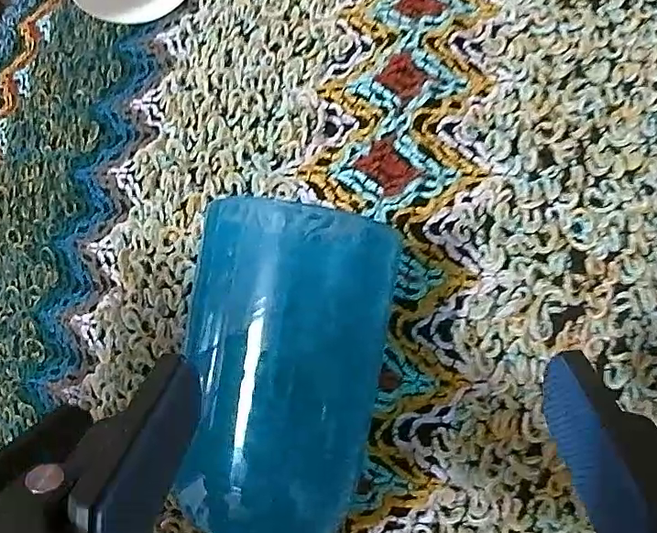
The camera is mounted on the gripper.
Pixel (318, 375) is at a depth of 0.15 metres.
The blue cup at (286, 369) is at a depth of 0.15 metres.
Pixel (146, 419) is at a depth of 0.10 metres.
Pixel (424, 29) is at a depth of 0.21 metres.
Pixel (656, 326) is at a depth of 0.16 metres.
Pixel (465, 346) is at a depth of 0.19 metres.
